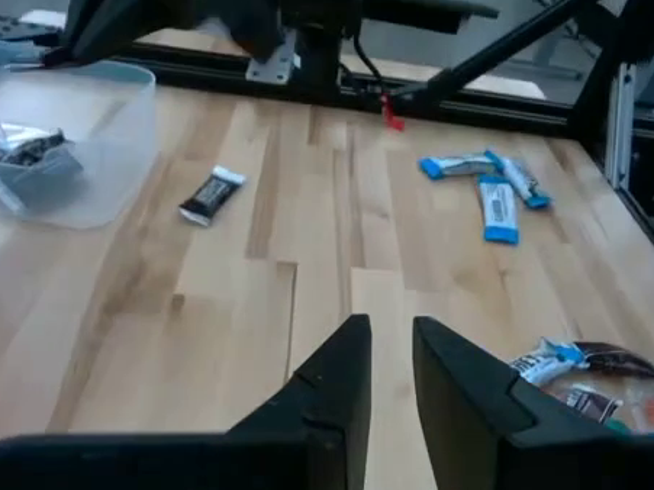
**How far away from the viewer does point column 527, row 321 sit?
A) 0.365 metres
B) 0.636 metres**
A)

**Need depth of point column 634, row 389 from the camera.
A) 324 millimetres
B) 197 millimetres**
A)

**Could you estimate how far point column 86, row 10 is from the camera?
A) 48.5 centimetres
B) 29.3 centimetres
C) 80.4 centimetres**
B)

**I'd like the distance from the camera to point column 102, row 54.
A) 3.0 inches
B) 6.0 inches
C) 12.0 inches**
C)

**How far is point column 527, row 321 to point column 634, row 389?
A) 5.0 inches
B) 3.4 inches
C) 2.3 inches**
B)

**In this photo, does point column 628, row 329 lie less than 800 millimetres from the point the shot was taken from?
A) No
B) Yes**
B)

